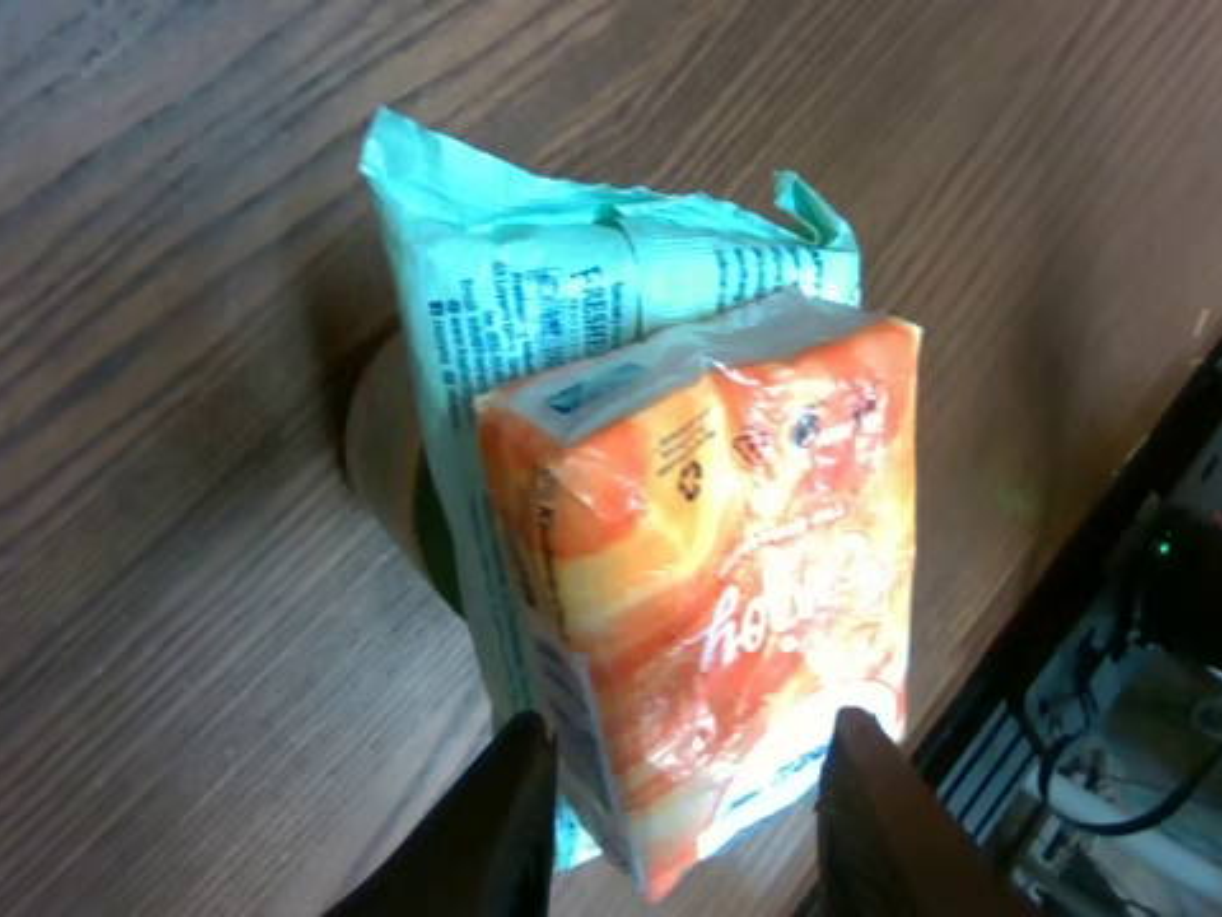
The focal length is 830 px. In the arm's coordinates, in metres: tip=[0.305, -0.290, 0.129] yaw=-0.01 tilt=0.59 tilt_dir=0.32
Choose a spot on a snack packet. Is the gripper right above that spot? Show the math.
Snack packet: pixel (703, 457)
Where the gripper would land: (627, 715)
Error right in the image ≈ 0.009 m
Error up in the image ≈ 0.032 m
Image right, in the arm's axes = (cos(yaw), sin(yaw)) = (cos(-0.01), sin(-0.01)) = (1.000, -0.010)
Image up, in the arm's axes = (-sin(yaw), cos(yaw)) = (0.010, 1.000)
Move = error right · image right + error up · image up = 0.009 · (1.000, -0.010) + 0.032 · (0.010, 1.000) = (0.009, 0.032) m
New position = tip + move = (0.305, -0.290) + (0.009, 0.032) = (0.314, -0.258) m
Length of the move = √(0.009² + 0.032²) = 0.033 m
Lined up (within 0.02 m)? 0.033 ≥ 0.02, so no
